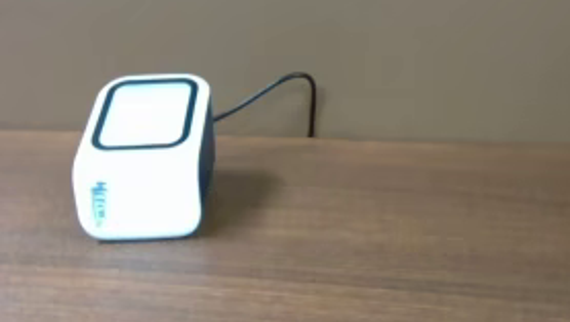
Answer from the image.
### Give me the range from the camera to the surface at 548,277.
16.3 inches

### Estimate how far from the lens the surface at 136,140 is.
19.6 inches

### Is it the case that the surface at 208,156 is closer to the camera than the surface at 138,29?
yes

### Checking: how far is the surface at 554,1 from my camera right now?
21.1 inches

